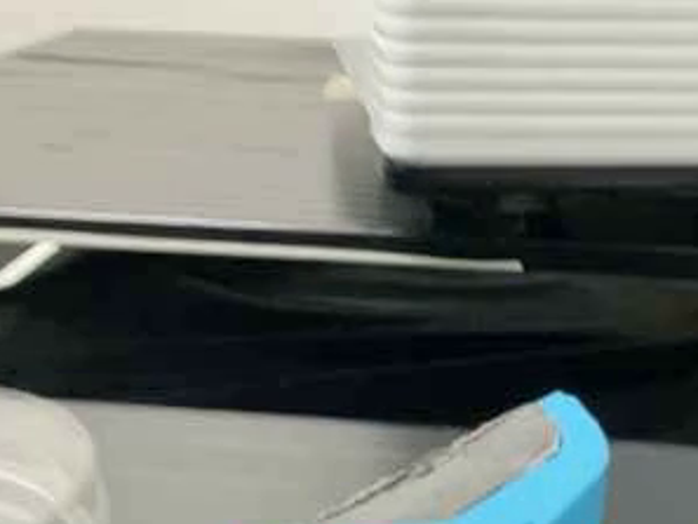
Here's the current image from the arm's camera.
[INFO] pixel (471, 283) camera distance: 775 millimeters
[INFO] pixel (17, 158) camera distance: 536 millimeters
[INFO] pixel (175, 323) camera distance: 725 millimeters
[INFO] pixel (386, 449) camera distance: 249 millimeters
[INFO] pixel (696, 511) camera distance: 220 millimeters
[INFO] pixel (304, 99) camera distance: 674 millimeters
